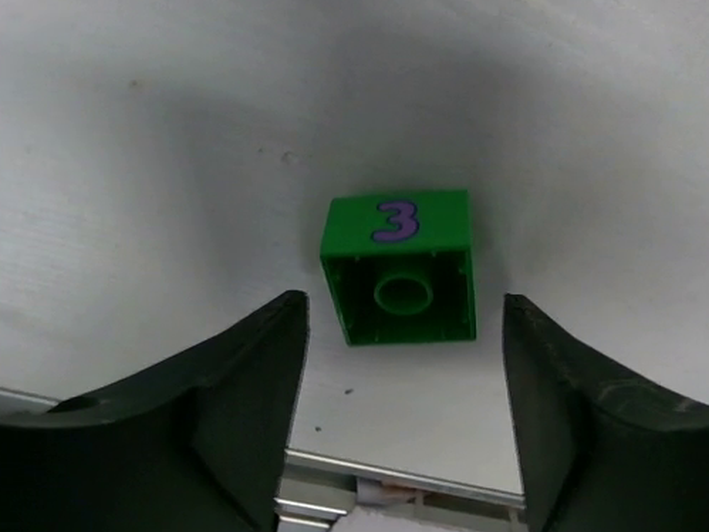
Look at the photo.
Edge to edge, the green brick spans 3.1 centimetres.
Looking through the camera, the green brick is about 11.5 centimetres away.
